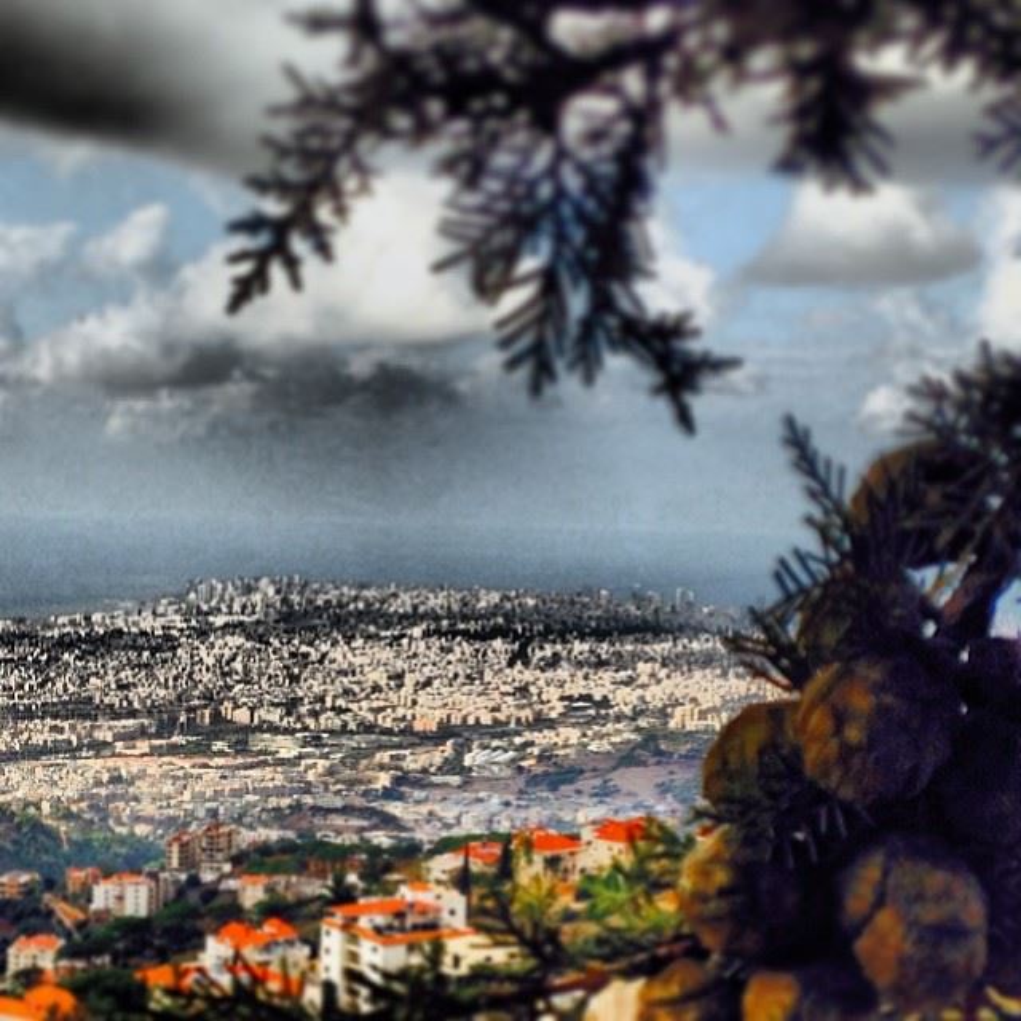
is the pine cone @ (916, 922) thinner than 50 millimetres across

Yes

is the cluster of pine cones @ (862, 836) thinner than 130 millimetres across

Yes

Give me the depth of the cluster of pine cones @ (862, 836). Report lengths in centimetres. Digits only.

47.8

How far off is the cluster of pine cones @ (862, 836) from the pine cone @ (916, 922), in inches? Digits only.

0.8

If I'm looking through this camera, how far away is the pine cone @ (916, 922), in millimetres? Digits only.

466

